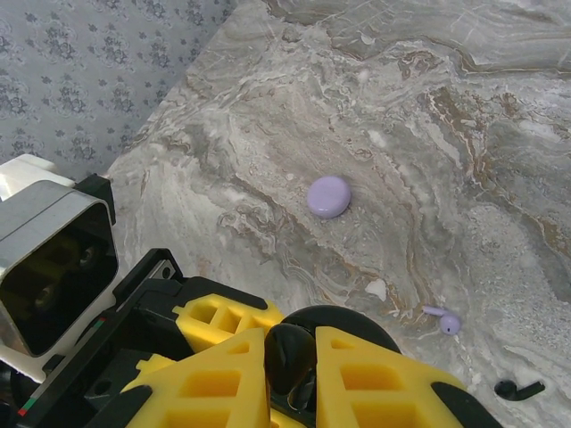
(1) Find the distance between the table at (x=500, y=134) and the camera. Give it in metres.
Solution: 0.350
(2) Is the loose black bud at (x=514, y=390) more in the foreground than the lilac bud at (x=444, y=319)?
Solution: Yes.
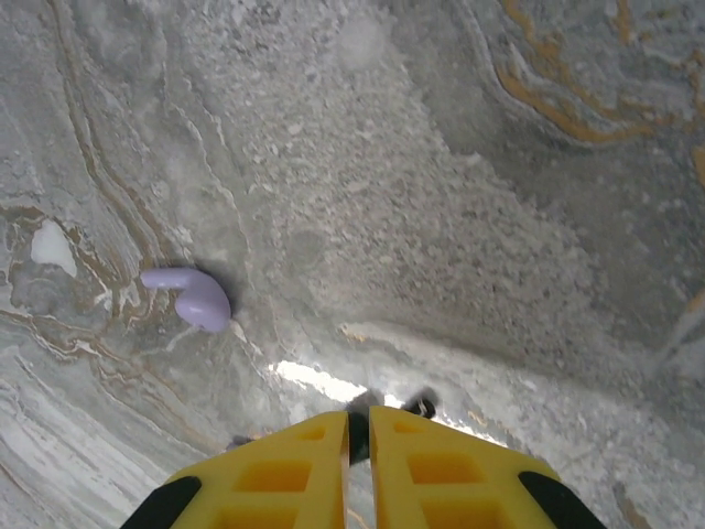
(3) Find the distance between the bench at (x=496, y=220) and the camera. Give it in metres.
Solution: 0.104
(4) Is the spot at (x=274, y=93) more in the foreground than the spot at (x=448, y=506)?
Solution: No.
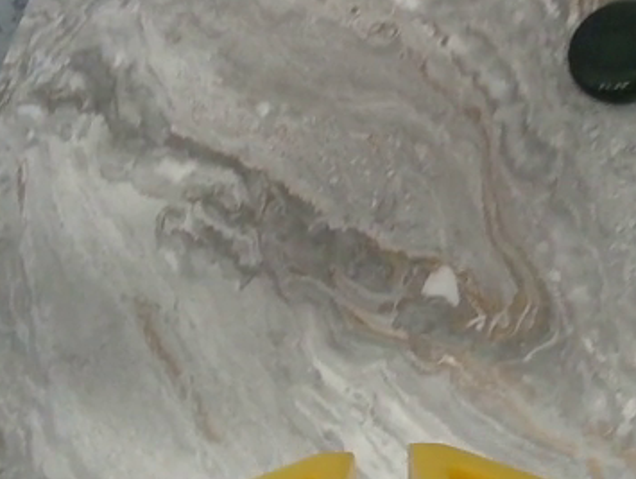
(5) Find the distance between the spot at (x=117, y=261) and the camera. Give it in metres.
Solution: 0.505
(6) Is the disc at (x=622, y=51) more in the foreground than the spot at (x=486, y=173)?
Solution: Yes.
